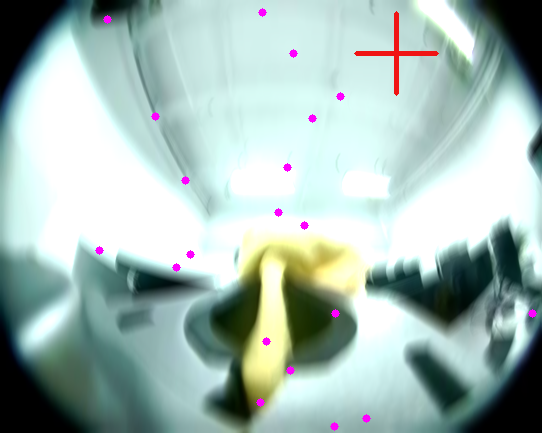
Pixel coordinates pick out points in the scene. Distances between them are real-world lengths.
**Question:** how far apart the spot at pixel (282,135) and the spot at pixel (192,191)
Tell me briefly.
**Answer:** approx 2.59 m

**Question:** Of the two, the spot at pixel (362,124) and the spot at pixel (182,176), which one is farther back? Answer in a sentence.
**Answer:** The farther one is the spot at pixel (182,176).

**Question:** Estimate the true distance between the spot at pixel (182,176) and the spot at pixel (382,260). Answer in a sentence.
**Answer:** I'd say 5.78 m.

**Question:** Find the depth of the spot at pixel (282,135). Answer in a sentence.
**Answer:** That's 2.19 m.

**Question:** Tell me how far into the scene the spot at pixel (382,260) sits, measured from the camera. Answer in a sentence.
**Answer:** Its depth is about 2.91 m.

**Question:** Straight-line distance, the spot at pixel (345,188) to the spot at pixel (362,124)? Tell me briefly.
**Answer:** Straight line: 1.65 m.

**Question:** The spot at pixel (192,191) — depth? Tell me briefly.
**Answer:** 3.02 m.

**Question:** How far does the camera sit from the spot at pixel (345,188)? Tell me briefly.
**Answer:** Around 3.08 m.

